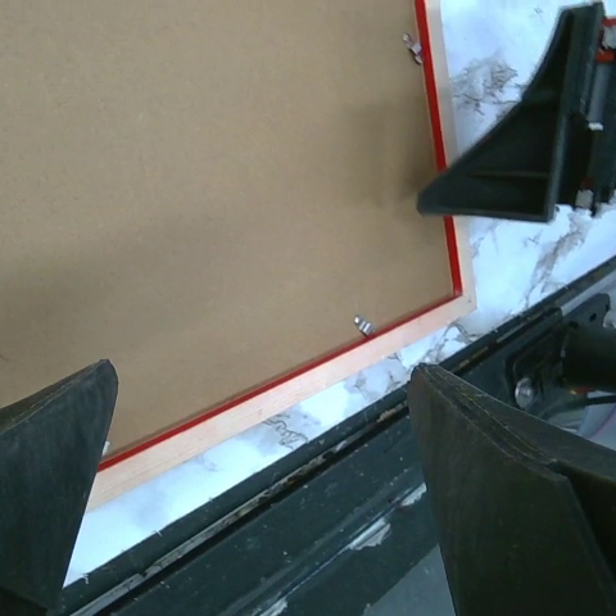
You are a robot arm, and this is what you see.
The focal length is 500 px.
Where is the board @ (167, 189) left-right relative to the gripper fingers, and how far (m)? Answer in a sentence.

The left/right displacement of the board @ (167, 189) relative to the tool tip is 0.054m to the left.

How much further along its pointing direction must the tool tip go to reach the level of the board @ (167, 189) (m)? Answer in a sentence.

Along the gripper's pointing direction, the board @ (167, 189) lies ahead of the fingertips by 0.132m.

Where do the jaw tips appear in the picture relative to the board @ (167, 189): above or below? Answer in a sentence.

The jaw tips appear below the board @ (167, 189) in the picture.

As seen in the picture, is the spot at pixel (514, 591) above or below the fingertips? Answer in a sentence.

In the picture, the spot at pixel (514, 591) is below the fingertips.

